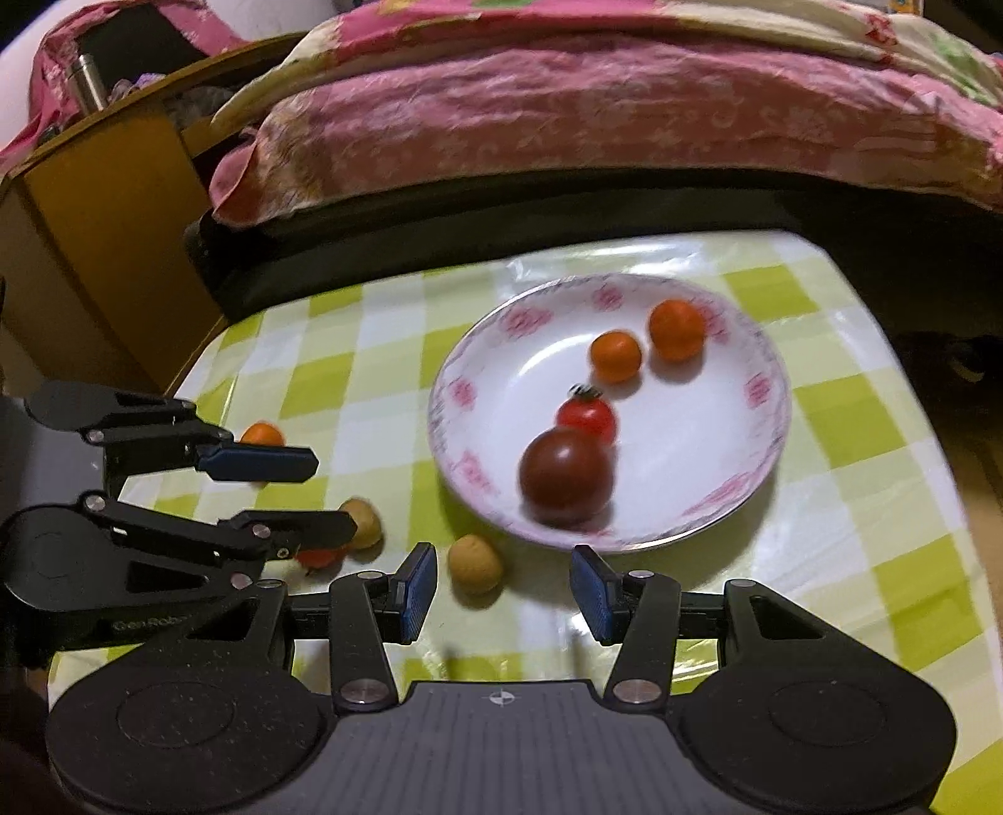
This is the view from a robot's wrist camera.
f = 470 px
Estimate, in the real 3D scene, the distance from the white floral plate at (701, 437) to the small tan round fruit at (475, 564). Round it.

approximately 5 inches

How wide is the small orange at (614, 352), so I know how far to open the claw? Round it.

approximately 1 inch

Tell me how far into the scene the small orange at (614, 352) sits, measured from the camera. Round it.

approximately 10 inches

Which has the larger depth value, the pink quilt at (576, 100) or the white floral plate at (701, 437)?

the pink quilt

